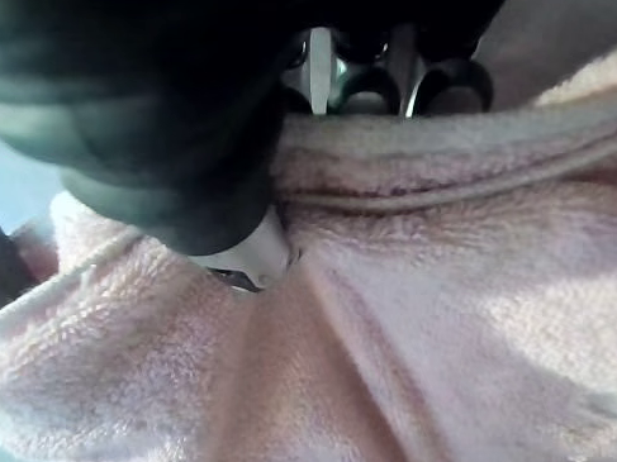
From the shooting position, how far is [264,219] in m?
0.091

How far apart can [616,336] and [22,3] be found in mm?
173

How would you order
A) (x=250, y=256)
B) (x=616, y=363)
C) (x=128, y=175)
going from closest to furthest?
(x=128, y=175), (x=250, y=256), (x=616, y=363)

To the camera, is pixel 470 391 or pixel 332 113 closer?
pixel 332 113

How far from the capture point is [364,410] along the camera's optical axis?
0.139 metres

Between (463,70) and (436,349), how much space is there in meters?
0.091

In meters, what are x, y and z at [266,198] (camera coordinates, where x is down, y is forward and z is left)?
(-0.008, 0.087, 0.010)

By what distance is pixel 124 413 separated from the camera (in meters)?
0.108

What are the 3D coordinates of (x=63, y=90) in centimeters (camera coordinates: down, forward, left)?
(-1.7, 4.5, 3.0)

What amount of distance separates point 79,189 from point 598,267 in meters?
0.149

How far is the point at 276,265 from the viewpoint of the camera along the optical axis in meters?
0.105

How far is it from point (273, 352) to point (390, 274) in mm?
48

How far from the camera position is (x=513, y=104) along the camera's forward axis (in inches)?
4.85

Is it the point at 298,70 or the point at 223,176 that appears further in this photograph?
the point at 298,70

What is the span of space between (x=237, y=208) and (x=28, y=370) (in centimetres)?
7.7

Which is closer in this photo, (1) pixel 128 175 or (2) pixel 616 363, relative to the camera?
(1) pixel 128 175

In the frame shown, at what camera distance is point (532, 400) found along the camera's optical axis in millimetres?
143

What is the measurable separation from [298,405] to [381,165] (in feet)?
0.279

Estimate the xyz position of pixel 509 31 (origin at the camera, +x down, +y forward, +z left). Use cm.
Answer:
(-7.3, 14.2, -7.3)

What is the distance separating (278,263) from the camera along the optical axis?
0.106 metres

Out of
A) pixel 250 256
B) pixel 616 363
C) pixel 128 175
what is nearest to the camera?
pixel 128 175

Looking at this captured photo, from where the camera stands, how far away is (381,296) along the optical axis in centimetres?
12.7

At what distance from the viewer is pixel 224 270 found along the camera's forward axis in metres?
0.096
